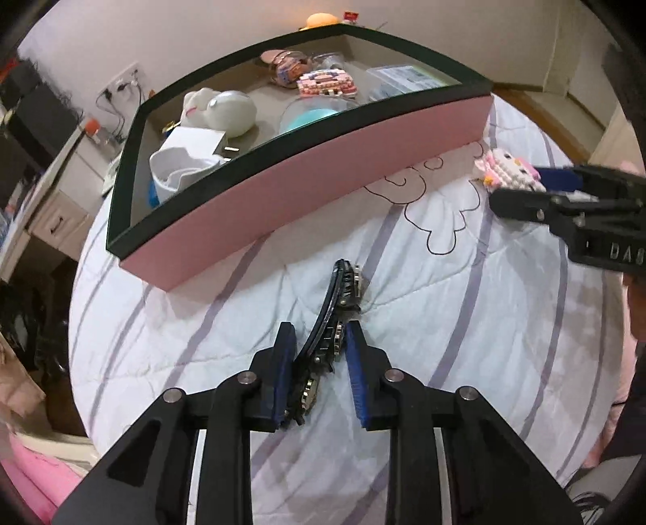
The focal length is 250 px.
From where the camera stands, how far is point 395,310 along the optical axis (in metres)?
0.119

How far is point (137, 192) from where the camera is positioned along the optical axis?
146 millimetres

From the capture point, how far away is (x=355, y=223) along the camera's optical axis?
0.468 ft

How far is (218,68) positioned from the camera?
0.206 metres

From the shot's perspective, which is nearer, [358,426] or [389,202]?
[358,426]

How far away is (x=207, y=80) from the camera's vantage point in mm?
211

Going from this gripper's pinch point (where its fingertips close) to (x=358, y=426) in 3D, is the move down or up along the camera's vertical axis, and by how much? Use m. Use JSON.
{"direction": "down", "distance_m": 0.040}

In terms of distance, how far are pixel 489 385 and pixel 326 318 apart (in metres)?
0.092

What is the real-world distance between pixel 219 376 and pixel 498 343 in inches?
5.85

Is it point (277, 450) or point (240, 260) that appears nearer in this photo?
point (277, 450)

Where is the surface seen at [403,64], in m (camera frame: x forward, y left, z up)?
(0.163, -0.080, 0.186)

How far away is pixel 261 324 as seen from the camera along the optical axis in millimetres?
126

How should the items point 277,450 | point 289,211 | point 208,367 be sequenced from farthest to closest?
point 289,211, point 208,367, point 277,450

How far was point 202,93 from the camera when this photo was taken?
161mm

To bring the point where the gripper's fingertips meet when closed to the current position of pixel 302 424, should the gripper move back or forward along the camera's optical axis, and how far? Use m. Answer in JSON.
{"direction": "back", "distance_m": 0.030}

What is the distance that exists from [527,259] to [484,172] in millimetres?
61

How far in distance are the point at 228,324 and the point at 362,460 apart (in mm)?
100

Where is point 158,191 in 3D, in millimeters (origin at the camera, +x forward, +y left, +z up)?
(117, 91, 42)

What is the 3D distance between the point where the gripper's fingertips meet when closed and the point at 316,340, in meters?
0.018

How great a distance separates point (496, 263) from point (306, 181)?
0.387ft

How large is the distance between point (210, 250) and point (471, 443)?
0.492 feet

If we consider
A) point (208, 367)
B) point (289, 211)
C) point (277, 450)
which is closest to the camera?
point (277, 450)

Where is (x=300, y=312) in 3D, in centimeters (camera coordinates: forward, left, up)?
(12.6, 0.8, -2.4)

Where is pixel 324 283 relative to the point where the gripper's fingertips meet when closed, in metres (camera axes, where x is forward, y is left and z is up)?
(0.000, -0.004, 0.026)

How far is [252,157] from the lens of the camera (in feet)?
0.336

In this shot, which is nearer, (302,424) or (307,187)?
(302,424)

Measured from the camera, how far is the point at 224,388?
7.0 centimetres
